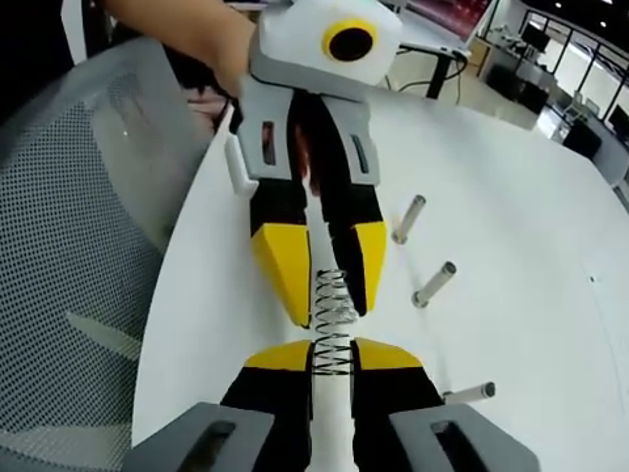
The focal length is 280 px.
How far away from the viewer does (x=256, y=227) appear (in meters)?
0.124

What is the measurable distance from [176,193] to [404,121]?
398 millimetres

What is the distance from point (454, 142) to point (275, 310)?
42.8cm

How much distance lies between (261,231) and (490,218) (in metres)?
0.334

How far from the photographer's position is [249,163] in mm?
122

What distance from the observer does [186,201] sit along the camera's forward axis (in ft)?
0.906

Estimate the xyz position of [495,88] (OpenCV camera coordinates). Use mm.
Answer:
(3074, -2456, 3476)

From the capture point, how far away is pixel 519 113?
3.087 meters

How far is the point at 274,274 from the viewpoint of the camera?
12.2 centimetres

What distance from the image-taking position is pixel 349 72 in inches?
5.10

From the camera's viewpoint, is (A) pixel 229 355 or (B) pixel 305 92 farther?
(A) pixel 229 355

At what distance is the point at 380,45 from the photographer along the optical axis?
11.3 cm

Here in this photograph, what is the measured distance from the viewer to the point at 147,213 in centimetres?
24.1

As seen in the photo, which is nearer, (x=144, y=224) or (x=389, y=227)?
(x=144, y=224)

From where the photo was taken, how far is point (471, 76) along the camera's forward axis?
3.596 meters

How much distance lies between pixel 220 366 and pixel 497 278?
0.950 feet

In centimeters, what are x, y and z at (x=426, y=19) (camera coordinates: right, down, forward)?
(25.6, -49.4, 45.4)

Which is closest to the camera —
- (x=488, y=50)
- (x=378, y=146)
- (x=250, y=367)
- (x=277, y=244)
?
(x=250, y=367)

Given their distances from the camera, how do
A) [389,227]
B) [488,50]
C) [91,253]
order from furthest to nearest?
[488,50] → [389,227] → [91,253]

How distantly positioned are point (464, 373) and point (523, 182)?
0.397 meters

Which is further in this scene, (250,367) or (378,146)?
(378,146)

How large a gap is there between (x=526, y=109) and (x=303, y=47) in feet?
17.296

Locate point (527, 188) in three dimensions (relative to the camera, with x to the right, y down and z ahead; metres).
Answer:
(0.389, -0.082, 0.394)
